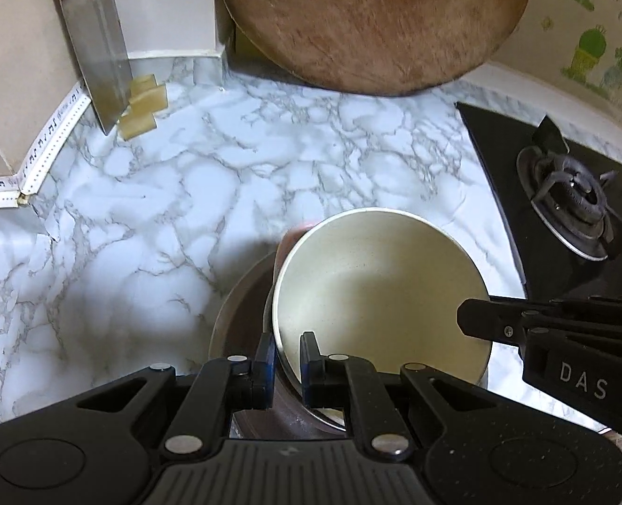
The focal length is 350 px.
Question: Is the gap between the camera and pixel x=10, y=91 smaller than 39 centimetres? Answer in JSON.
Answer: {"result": true}

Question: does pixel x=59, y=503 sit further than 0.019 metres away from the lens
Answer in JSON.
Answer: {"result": true}

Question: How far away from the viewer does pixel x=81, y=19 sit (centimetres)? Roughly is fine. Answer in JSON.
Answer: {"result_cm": 24}

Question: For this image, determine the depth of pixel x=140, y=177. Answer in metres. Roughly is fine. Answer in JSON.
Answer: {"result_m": 0.33}

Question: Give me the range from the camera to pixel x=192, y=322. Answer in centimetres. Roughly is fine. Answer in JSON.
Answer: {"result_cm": 26}

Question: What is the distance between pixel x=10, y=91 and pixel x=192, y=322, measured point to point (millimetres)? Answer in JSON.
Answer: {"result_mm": 258}

